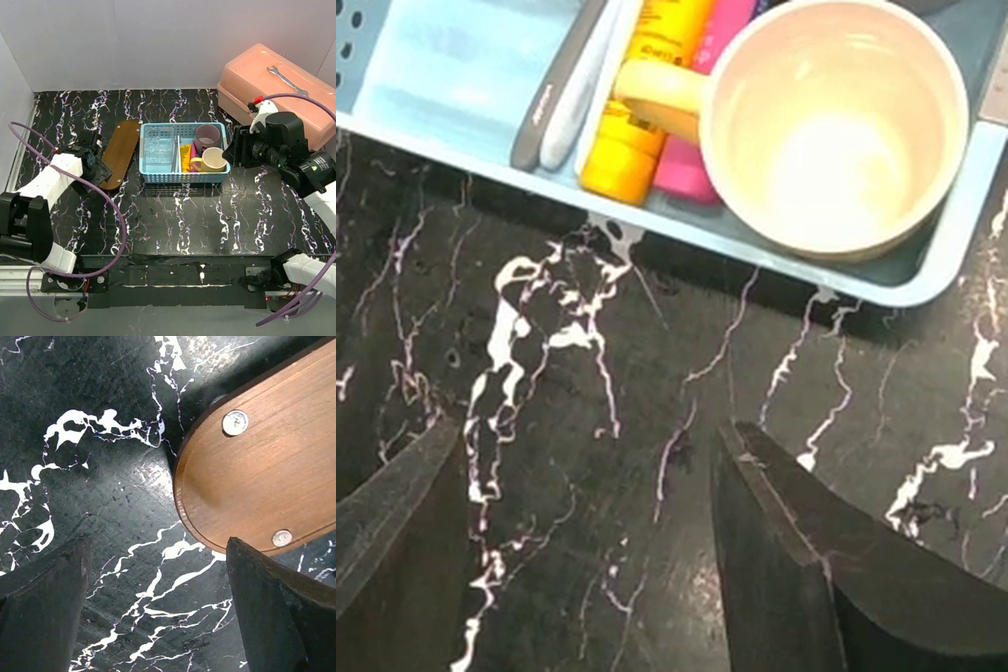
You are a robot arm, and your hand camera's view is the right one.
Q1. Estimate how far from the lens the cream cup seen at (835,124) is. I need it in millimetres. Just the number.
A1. 310

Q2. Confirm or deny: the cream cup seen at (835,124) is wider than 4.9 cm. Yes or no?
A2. yes

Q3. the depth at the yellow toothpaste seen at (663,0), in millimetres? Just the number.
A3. 407

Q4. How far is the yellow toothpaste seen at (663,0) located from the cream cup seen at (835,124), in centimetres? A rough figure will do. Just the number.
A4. 13

